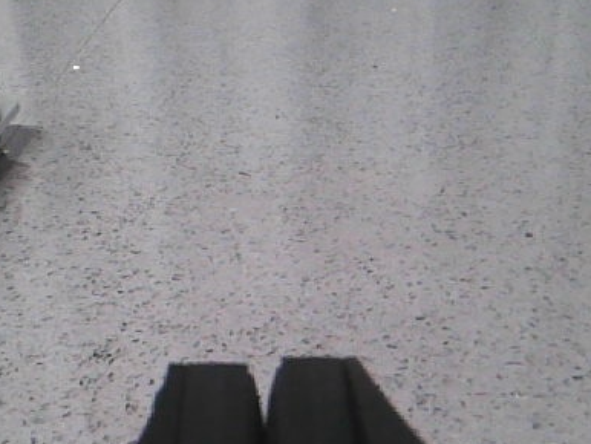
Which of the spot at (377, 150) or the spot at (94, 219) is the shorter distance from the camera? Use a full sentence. For the spot at (377, 150) versus the spot at (94, 219), closer to the camera is the spot at (94, 219).
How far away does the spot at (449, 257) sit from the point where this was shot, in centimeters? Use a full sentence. The estimated depth of the spot at (449, 257) from the camera is 28.7 cm.
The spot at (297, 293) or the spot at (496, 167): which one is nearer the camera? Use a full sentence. Of the spot at (297, 293) and the spot at (496, 167), the camera is closer to the spot at (297, 293).
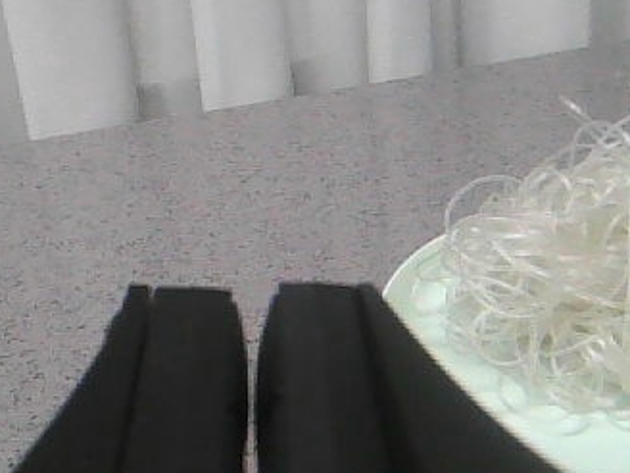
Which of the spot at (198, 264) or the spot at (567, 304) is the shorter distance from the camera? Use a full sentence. For the spot at (198, 264) versus the spot at (567, 304), closer to the camera is the spot at (567, 304).
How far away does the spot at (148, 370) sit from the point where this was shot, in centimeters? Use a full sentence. The estimated depth of the spot at (148, 370) from the camera is 9.6 cm.
